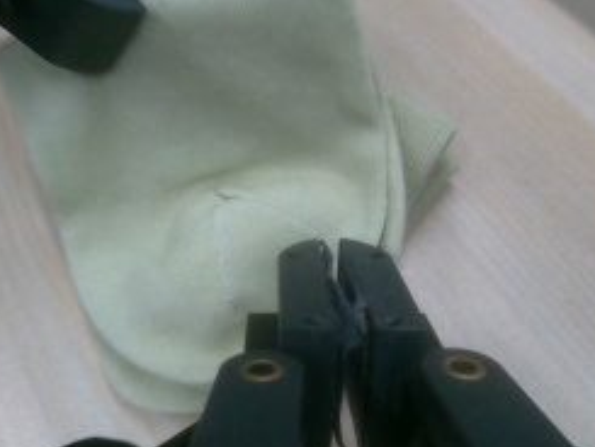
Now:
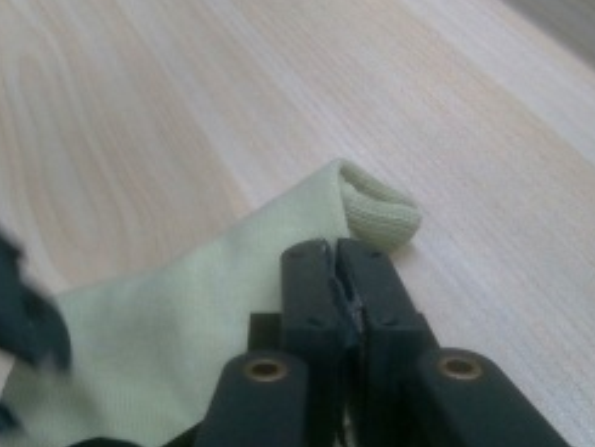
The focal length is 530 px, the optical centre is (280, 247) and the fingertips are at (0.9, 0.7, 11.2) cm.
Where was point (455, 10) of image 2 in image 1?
out of view
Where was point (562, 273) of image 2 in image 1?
[592, 252]
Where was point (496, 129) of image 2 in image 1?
[524, 109]
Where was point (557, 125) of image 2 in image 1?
[584, 107]
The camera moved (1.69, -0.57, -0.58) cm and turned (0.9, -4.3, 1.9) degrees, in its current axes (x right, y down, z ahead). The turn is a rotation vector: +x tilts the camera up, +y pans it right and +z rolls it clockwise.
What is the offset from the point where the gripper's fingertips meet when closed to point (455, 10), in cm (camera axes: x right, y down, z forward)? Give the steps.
Same point in image 1: out of view, so can't triangulate
Depth ≈ 17.2 cm
Right of the camera = (x − centre x) × depth ÷ focal length = (455 − 280) × 17.2 ÷ 530 = 5.7 cm
Down from the camera = (y − centre y) × depth ÷ focal length = (10 − 247) × 17.2 ÷ 530 = -7.7 cm
From the fingertips = (right, down, depth) − fingertips = (5.7, -7.7, 17.2) − (0.9, 0.7, 11.2) = (4.8, -8.4, 6.0) cm
If I closed now, would that point be between the fingertips? no
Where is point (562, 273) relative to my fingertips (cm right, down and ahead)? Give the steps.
Same point in image 1: (592, 252)
Lens distortion: small
With the camera's turn undone = (592, 252) rotated by (-0.9, 4.3, -1.9) degrees = (648, 249)
Shift in x = 648 − 562 = 86 px
Pixels from centre = 648 − 280 = 368 px
Depth = (focal length × move right − pixels from centre × move ahead) ÷ shift = (530 × 1.69 − 368 × (-0.58)) ÷ 86 = (895.7 − (-213.44)) ÷ 86 = 1109.14 ÷ 86 = 12.9 cm
Right of the camera = (x − centre x) × depth ÷ focal length = (562 − 280) × 12.9 ÷ 530 = 6.9 cm
Down from the camera = (y − centre y) × depth ÷ focal length = (273 − 247) × 12.9 ÷ 530 = 0.6 cm
From the fingertips = (right, down, depth) − fingertips = (6.9, 0.6, 12.9) − (0.9, 0.7, 11.2) = (6.0, -0.1, 1.7) cm
If I closed now, would that point be between the fingertips? no
